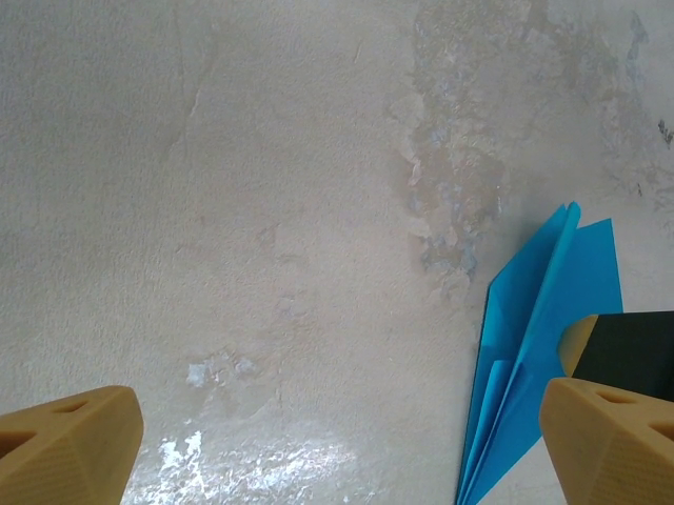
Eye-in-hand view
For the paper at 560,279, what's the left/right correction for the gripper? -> 15.2 centimeters right
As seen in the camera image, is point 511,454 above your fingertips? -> no
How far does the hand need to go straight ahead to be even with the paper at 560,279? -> 17.1 centimeters
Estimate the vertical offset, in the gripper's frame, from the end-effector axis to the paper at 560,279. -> 6.7 centimeters down
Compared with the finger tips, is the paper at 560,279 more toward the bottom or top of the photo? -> top
